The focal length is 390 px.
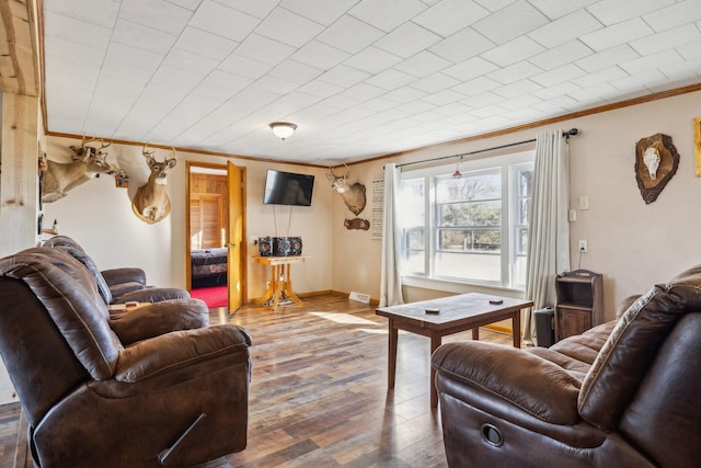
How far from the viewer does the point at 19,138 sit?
2.68 m

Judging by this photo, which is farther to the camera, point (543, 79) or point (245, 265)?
point (245, 265)

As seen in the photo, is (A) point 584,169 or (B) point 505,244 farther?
(B) point 505,244

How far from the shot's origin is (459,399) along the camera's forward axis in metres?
1.60

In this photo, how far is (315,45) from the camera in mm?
2400

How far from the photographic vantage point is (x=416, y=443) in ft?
6.95

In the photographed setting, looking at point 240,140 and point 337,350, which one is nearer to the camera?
point 337,350

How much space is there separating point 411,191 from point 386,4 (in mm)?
3885

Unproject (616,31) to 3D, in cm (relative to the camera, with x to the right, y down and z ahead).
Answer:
(152, -116, 224)

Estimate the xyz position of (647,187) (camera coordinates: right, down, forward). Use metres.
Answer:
(2.55, -0.40, 3.35)

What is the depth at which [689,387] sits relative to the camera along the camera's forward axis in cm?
103

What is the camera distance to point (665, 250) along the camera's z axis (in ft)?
10.8

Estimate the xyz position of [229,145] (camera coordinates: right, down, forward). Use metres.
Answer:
(-1.63, -1.19, 5.25)

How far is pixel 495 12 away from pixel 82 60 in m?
2.62

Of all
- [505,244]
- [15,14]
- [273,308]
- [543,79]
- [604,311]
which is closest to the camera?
[15,14]

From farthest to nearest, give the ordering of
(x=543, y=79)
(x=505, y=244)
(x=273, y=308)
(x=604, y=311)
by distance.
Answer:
(x=273, y=308) → (x=505, y=244) → (x=604, y=311) → (x=543, y=79)

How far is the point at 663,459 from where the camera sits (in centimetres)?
110

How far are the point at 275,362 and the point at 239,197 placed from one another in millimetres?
3102

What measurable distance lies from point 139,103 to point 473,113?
3.10 m

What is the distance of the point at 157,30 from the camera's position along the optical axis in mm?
2219

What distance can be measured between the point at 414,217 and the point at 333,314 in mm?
1806

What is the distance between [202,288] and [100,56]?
5695 mm

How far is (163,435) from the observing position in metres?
1.61
